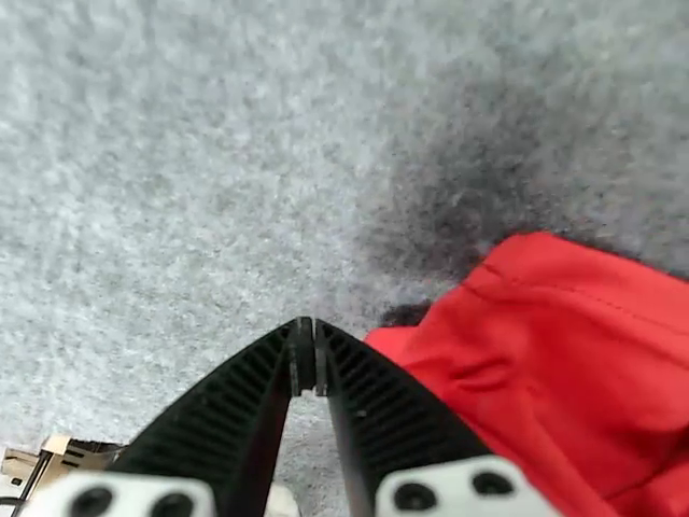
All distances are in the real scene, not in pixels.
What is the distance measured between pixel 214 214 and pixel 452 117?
0.09 m

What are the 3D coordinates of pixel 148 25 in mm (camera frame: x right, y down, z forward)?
(-53, -65, 141)

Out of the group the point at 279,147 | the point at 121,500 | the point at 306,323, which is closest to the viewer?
the point at 121,500

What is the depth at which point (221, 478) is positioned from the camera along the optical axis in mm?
81

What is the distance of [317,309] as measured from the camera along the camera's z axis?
21.6 centimetres

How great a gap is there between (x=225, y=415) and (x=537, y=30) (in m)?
0.13

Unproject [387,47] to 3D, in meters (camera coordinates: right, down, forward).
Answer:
(0.016, -0.059, 0.140)

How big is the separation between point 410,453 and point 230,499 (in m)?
0.03

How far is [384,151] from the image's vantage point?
6.44 inches

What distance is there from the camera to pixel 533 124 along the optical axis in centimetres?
15.4

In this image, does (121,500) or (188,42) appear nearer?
(121,500)

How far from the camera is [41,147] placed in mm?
171

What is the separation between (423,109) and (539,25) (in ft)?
0.12

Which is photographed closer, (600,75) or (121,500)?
(121,500)

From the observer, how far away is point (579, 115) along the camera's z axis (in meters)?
0.15

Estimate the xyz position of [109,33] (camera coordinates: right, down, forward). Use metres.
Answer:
(-0.065, -0.064, 0.143)

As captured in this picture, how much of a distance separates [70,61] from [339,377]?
12.6cm

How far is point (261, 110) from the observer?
157mm

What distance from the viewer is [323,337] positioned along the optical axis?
123 millimetres

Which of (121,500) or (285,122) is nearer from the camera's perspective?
(121,500)

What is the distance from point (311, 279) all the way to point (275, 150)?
0.06m

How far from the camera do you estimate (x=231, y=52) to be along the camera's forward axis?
14.4 cm

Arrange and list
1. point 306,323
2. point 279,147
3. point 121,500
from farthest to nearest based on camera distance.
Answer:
point 279,147, point 306,323, point 121,500
